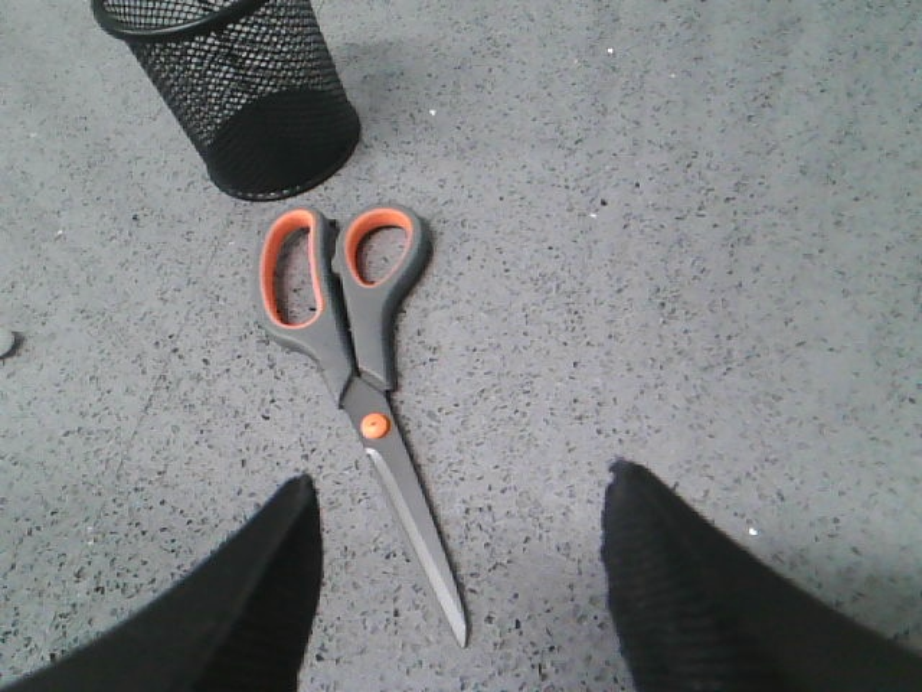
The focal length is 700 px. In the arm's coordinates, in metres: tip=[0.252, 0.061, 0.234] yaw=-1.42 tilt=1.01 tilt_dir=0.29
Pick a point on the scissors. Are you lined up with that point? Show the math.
Scissors: pixel (347, 332)
Going straight down, the gripper lands at: (562, 667)
Error right in the image ~ -0.073 m
Error up in the image ~ 0.127 m
Image right, in the arm's axes = (cos(yaw), sin(yaw)) = (cos(-1.42), sin(-1.42)) = (0.150, -0.989)
Image up, in the arm's axes = (-sin(yaw), cos(yaw)) = (0.989, 0.150)
Move = error right * image right + error up * image up = -0.073 * (0.150, -0.989) + 0.127 * (0.989, 0.150) = (0.115, 0.091) m
New position = tip + move = (0.252, 0.061) + (0.115, 0.091) = (0.367, 0.152) m
Distance to move = sqrt(0.115**2 + 0.091**2) = 0.147 m
Lined up (within 0.02 m)? 0.147 >= 0.02, so no
